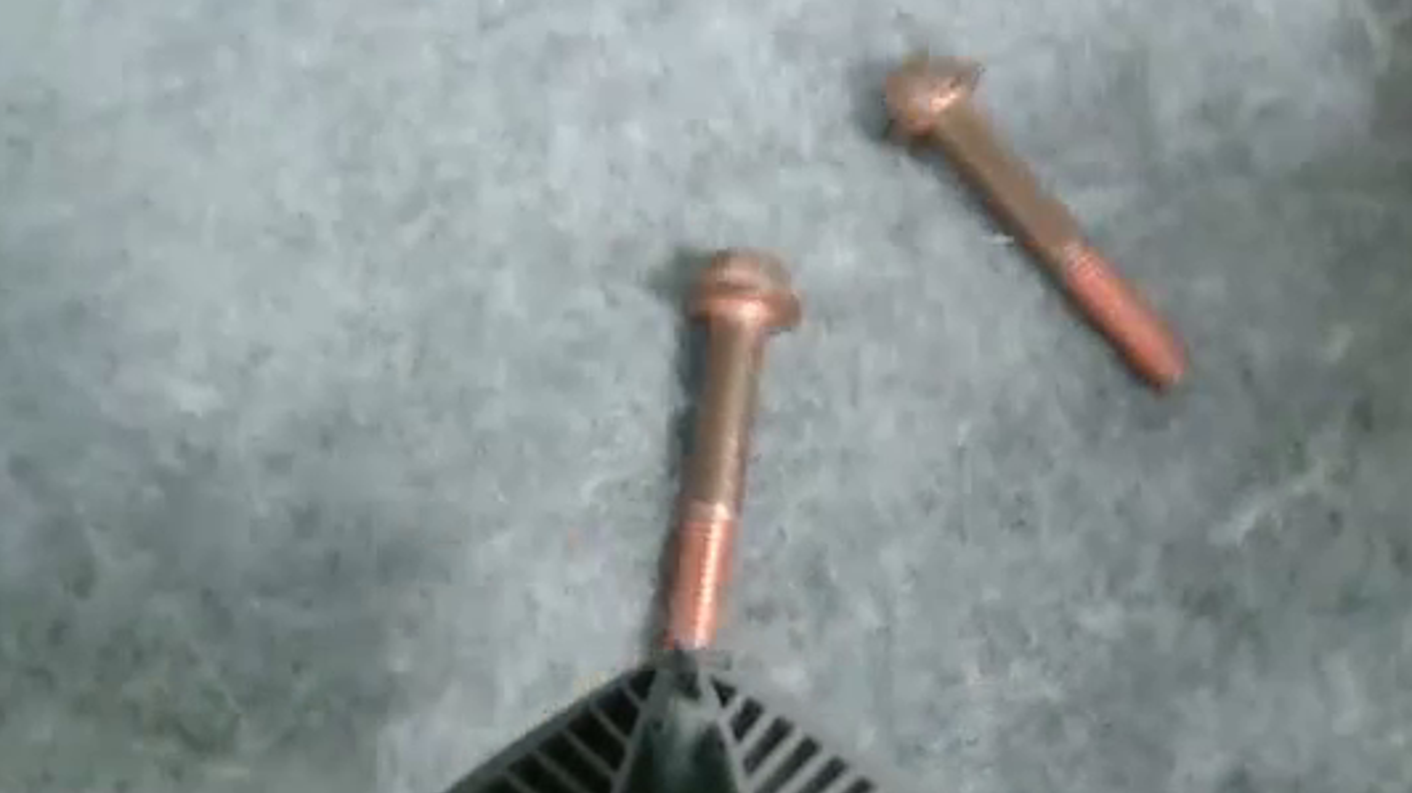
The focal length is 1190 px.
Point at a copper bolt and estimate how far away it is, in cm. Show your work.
Pixel: (927, 91)
Endpoints: (902, 63), (1172, 333)
Apparent span = √((1172 - 902)² + (333 - 63)²) = 382 px
True span ≈ 7.0 cm
Distance = focal length · true span / apparent span = 1190 · 7.0 / 382 = 21.8 cm
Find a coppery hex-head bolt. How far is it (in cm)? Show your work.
Pixel: (744, 301)
Endpoints: (669, 596), (759, 253)
Apparent span = √((759 - 669)² + (596 - 253)²) = 355 px
True span ≈ 6.2 cm
Distance = focal length · true span / apparent span = 1190 · 6.2 / 355 = 20.8 cm
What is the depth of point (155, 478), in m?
0.202
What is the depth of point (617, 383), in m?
0.213
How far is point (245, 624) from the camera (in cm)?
19.5
